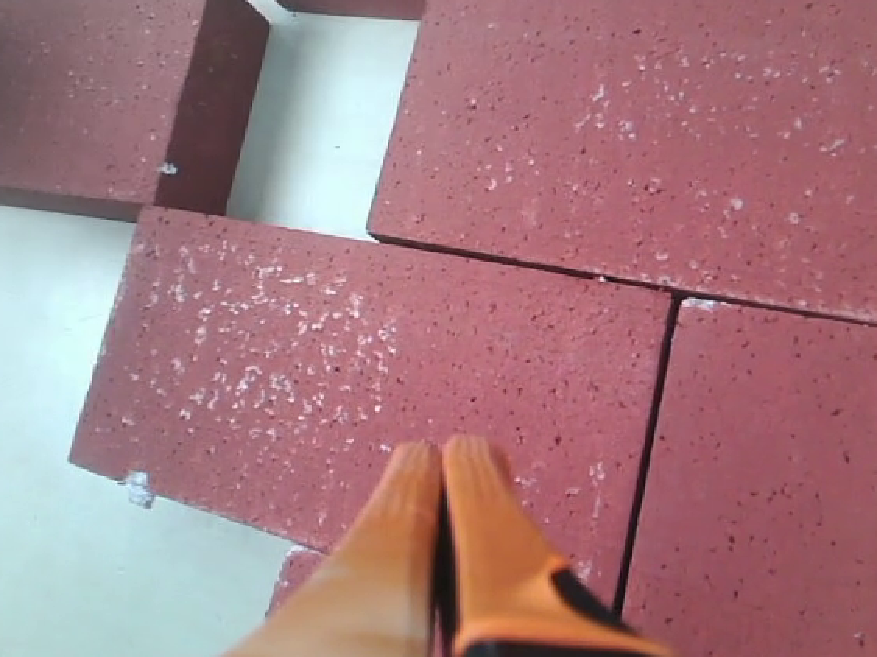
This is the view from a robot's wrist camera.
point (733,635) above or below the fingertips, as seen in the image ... below
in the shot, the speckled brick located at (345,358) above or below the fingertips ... above
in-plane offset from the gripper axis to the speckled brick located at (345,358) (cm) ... left: 3.9, down: 5.9
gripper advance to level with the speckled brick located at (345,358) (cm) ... 17.5
